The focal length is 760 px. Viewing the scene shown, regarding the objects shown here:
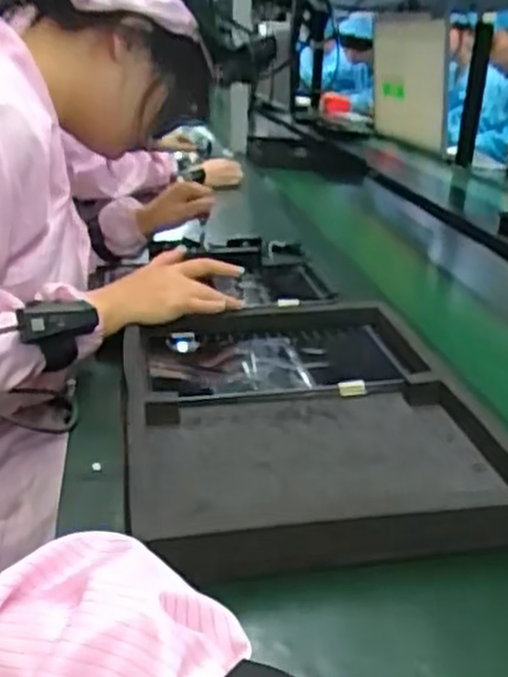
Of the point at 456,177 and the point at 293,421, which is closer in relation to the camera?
the point at 293,421

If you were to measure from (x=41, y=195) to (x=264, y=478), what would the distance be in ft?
1.253

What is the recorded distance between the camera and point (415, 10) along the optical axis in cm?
189.9

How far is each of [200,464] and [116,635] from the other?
0.337 m

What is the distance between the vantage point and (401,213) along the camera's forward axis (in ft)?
5.741

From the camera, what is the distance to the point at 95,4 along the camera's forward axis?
89.0 cm

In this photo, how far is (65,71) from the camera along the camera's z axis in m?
0.960

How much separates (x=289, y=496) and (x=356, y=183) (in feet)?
4.971

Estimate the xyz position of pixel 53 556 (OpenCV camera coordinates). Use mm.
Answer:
(-81, 89, 307)

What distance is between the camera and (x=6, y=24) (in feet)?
2.838

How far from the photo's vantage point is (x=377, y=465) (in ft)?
1.889

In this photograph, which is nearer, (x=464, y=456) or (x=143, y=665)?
(x=143, y=665)

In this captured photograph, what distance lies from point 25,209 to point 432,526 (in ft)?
1.637

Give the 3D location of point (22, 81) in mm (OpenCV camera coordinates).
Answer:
(-224, -246, 817)

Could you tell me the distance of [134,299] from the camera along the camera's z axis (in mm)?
812

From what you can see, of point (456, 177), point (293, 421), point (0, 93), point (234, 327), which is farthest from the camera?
point (456, 177)

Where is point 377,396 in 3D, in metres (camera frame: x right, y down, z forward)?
(0.115, 0.055, 0.699)

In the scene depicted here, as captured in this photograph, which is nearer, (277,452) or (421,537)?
(421,537)

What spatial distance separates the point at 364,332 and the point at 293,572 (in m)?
0.410

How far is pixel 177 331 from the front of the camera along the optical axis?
0.823 meters

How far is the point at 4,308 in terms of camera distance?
76.0 cm

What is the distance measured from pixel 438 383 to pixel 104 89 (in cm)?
54.2

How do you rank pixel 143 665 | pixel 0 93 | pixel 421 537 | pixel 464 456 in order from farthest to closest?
pixel 0 93 > pixel 464 456 > pixel 421 537 > pixel 143 665
